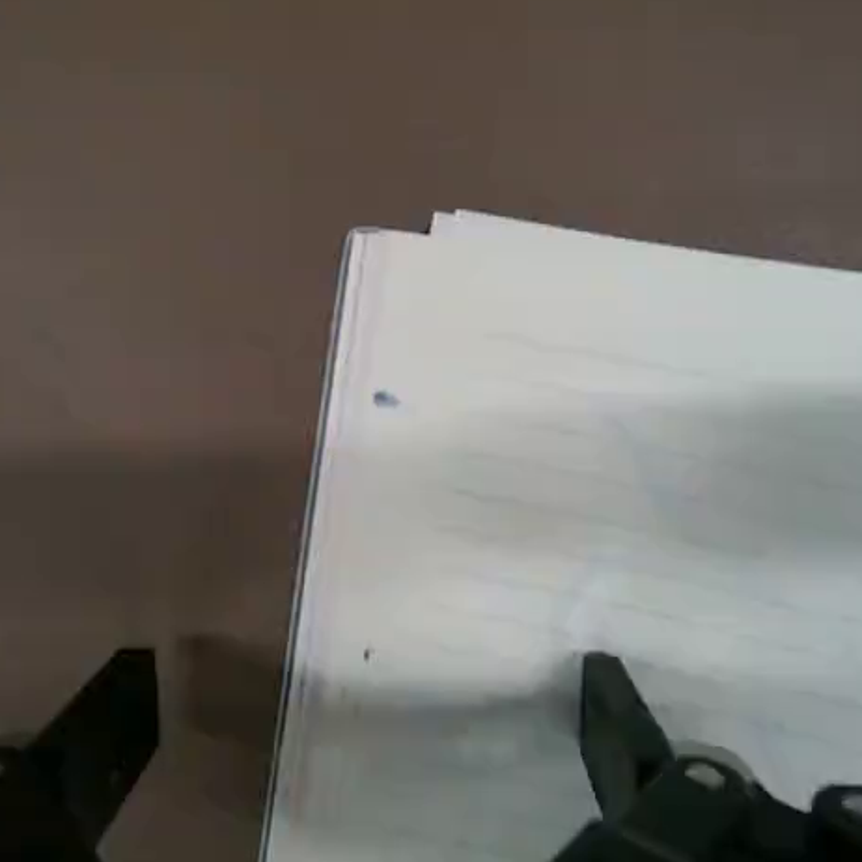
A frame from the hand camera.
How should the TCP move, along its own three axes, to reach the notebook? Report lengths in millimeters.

67 millimetres right; 44 millimetres up; 9 millimetres back

